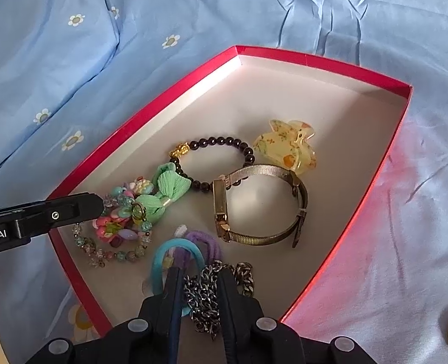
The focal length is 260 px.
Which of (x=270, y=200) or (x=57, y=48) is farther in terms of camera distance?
(x=57, y=48)

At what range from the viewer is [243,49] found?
28.9 cm

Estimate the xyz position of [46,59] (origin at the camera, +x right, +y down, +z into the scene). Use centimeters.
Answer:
(-45.6, -34.4, 52.0)

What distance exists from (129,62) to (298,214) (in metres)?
0.57

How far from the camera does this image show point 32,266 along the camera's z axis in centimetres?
23.7

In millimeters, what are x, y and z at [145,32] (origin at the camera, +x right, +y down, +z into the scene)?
(-192, -399, 580)

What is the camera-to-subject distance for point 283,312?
11.8 cm

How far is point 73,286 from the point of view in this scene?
0.13m

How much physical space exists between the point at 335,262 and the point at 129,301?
12.7 cm

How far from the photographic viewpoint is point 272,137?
179 millimetres

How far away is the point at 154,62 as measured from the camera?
0.48 m

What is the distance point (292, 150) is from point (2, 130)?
2.039ft

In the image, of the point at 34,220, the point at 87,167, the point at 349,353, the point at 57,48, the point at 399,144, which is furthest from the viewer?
the point at 57,48

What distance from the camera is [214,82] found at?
28.9 centimetres

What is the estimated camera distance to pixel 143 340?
0.217ft

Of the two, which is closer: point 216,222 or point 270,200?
point 216,222

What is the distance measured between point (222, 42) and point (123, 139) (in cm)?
31.0
